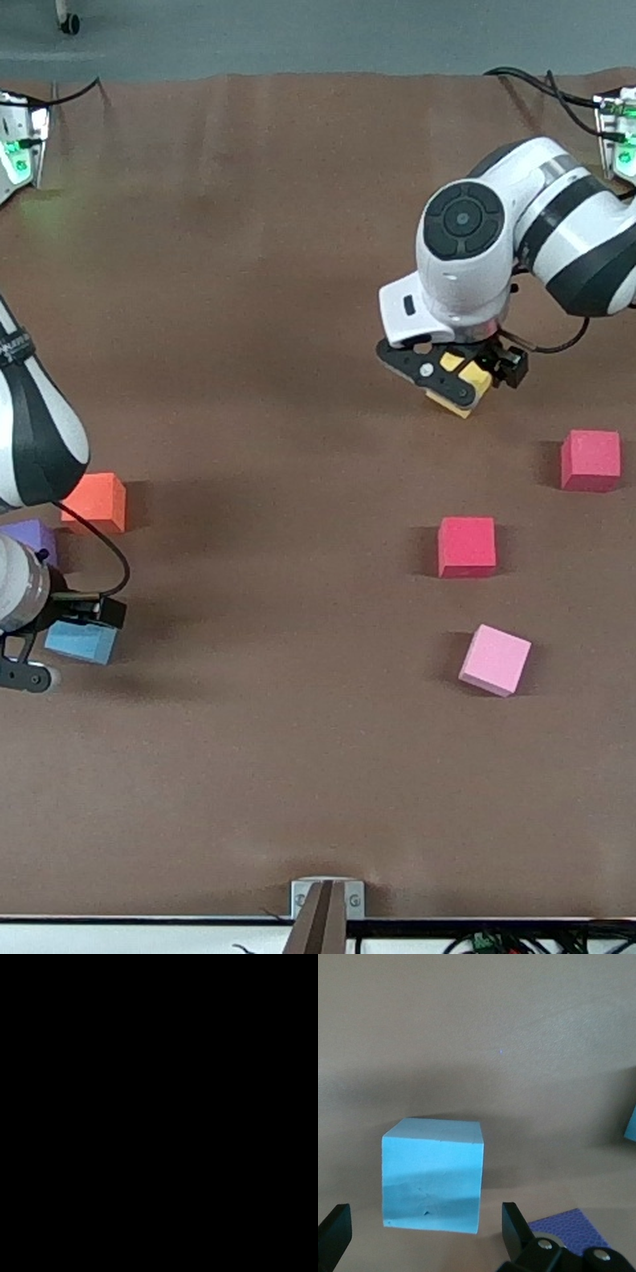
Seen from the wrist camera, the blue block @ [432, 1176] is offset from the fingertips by 5 millimeters right.
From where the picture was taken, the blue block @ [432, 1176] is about 143 millimeters away.
